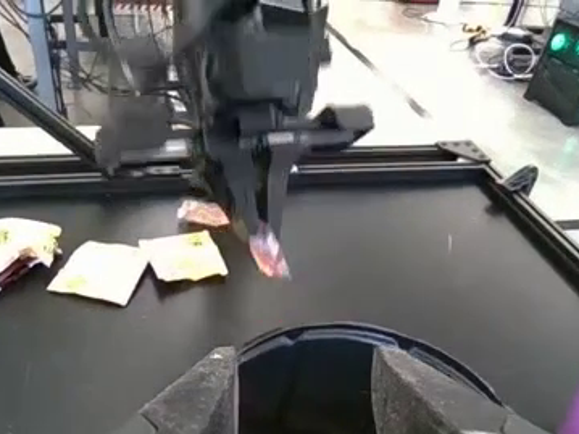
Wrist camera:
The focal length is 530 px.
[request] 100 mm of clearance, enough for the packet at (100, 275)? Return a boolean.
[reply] true
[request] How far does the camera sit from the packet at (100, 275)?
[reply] 523 mm
